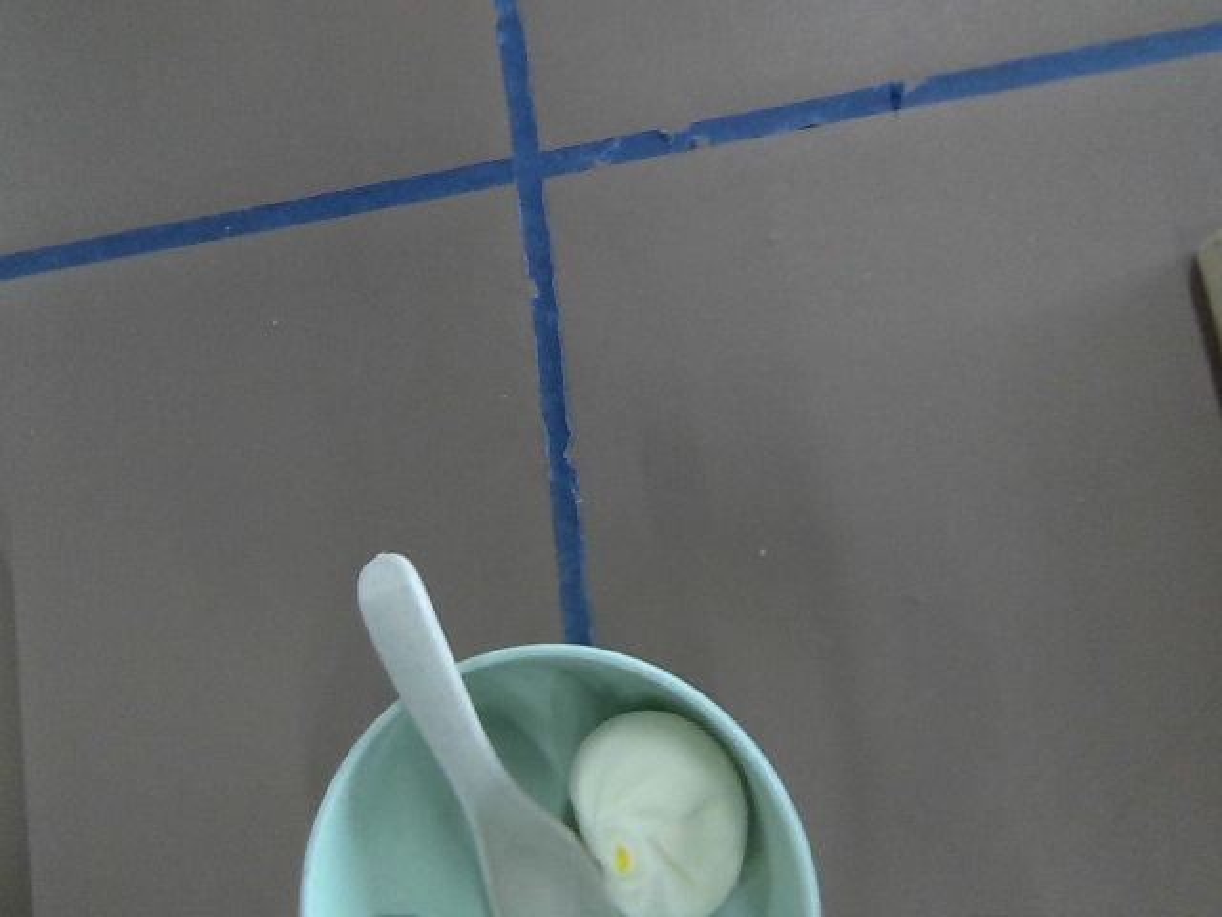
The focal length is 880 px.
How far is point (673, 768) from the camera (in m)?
0.251
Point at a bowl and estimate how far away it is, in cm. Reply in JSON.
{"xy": [342, 826], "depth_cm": 24.8}
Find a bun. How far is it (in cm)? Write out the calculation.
Location: (659, 814)
Opposite edges: (573, 813), (749, 813)
Apparent span = 749 - 573 = 176 px
Actual span ~ 5.0 cm
Depth = focal length * actual span / apparent span = 880 * 5.0 / 176 = 25.0 cm
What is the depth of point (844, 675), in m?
0.282
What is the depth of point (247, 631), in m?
0.311
